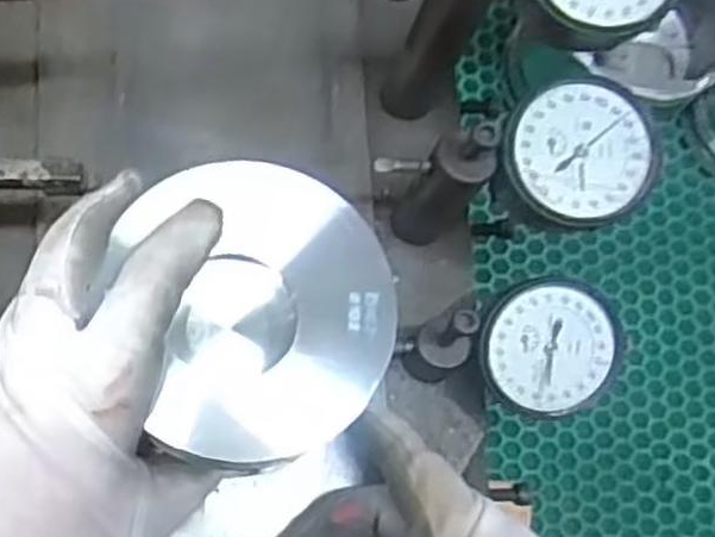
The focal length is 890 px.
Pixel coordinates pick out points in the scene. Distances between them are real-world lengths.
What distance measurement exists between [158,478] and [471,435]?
6.23 inches

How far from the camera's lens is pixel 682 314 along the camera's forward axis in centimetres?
58.5

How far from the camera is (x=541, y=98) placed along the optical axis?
0.353m

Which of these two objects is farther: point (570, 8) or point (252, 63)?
point (252, 63)

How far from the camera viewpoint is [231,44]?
0.421 m

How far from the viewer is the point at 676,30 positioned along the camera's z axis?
0.591 meters

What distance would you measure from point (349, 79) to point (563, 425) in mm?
245

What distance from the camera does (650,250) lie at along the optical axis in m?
0.591

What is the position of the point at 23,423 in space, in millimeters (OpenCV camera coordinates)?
(-101, 46, 252)

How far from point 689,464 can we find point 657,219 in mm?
147

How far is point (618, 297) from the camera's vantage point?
1.893 ft

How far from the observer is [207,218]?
284mm

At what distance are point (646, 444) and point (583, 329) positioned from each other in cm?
20.8

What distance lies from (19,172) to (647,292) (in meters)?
0.398

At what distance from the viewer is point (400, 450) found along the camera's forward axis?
333 millimetres

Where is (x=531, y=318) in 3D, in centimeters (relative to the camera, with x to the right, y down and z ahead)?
(6.4, 2.1, 37.4)

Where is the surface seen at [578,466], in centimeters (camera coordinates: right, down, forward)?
(12.0, 11.4, 54.1)

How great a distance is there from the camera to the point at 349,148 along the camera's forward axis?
1.347 ft

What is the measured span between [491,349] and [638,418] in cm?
22.3
